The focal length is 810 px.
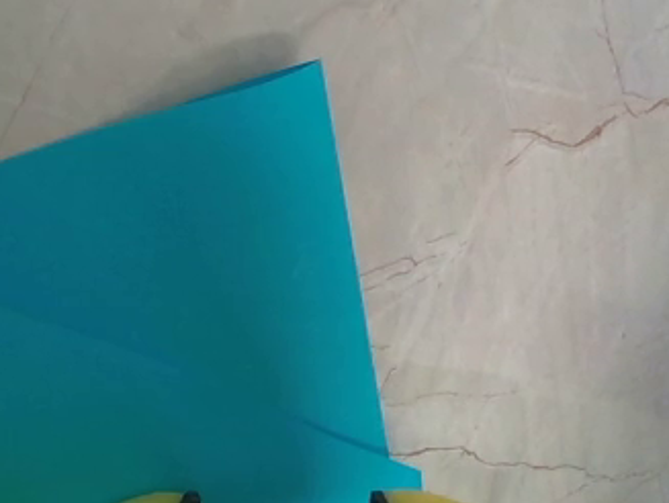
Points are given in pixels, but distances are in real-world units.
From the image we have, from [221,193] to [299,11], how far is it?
23 millimetres

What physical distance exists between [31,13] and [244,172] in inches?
1.11

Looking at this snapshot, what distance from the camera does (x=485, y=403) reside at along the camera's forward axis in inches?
5.19

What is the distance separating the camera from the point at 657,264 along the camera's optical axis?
164 millimetres

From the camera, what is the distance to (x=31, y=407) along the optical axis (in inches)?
3.00

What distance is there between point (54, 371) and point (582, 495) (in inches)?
4.71

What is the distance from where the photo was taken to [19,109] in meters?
0.070

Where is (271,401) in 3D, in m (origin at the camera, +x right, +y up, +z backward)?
(-0.008, -0.018, -0.097)

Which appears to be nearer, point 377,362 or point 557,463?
point 377,362

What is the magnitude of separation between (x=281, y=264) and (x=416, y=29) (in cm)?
3.5

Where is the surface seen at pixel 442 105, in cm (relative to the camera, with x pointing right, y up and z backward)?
(1.5, 2.0, -11.0)

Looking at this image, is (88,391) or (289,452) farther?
(289,452)

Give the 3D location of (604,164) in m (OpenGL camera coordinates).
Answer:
(0.046, 0.015, -0.142)

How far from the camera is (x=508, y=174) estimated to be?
4.86 inches

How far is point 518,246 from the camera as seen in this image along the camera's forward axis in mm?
129

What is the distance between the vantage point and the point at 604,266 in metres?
0.149

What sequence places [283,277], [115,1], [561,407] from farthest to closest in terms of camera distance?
1. [561,407]
2. [283,277]
3. [115,1]

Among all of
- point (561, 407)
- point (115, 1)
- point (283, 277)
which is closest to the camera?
point (115, 1)

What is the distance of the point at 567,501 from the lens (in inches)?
6.25

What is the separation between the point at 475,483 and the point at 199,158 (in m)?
0.080

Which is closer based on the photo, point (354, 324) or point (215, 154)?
point (215, 154)

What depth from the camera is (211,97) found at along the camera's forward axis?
0.084 metres

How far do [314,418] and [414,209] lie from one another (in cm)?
3.1
